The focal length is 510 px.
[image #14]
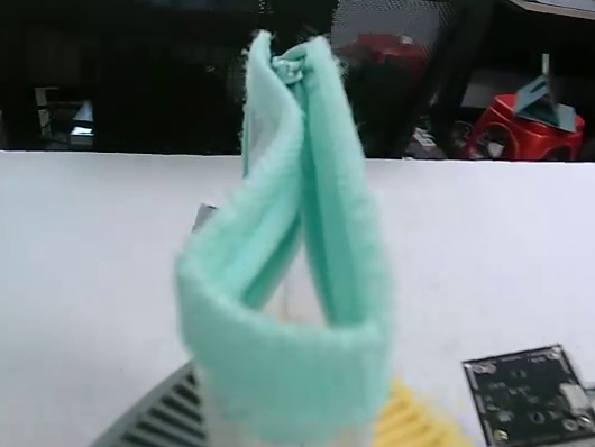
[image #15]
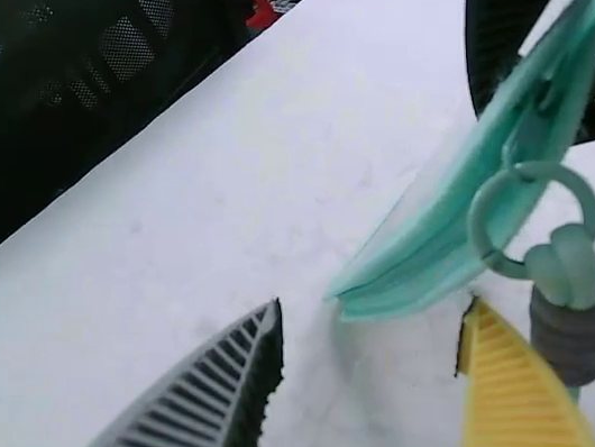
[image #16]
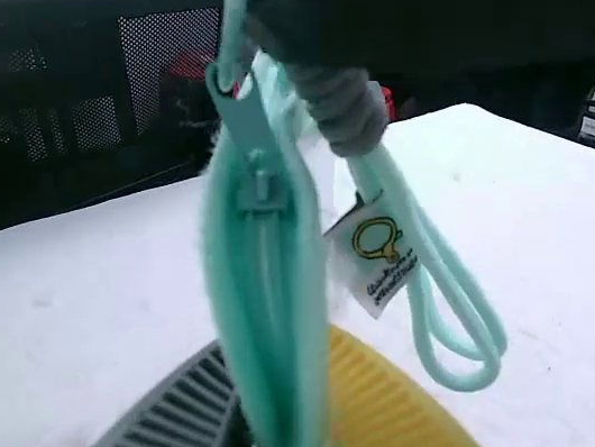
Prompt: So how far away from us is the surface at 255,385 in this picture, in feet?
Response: About 0.3 ft from the camera.

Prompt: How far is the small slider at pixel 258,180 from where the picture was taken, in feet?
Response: Somewhere near 0.3 ft.

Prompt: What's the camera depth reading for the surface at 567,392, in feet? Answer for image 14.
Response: 0.7 ft from the camera.

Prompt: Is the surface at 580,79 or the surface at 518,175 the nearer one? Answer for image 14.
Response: The surface at 518,175, I think.

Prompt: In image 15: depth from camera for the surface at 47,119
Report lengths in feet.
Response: Close to 1.9 ft.

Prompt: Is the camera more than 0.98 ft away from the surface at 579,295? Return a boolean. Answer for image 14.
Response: true

